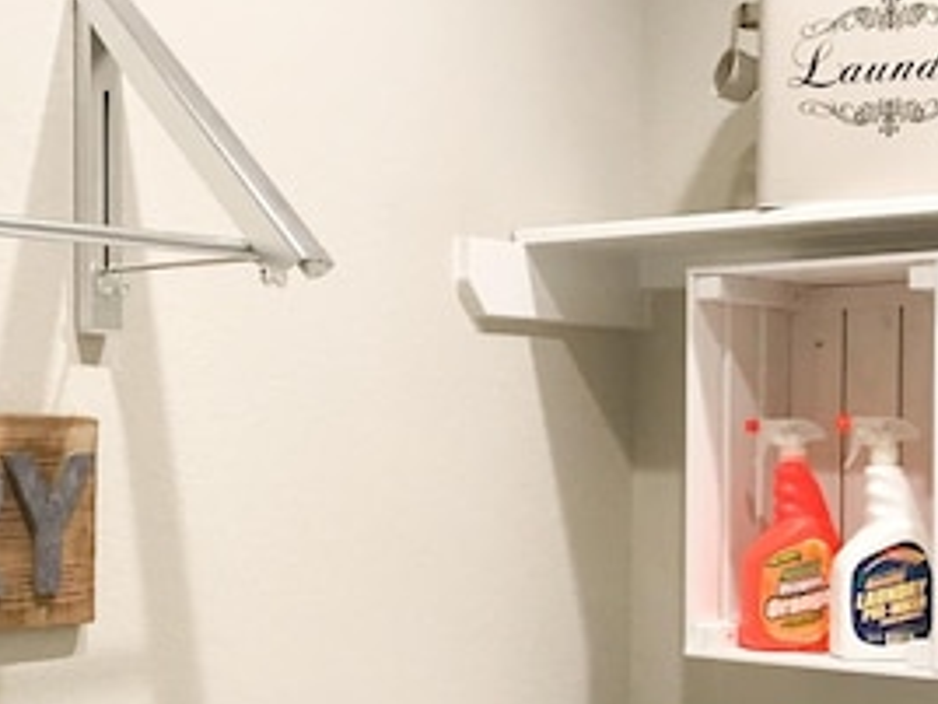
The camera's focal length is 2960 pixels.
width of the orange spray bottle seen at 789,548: 0.09 m
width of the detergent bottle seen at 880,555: 0.09 m
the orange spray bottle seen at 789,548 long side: 0.23 m
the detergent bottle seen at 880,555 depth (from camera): 2.89 m
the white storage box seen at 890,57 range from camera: 2.89 m
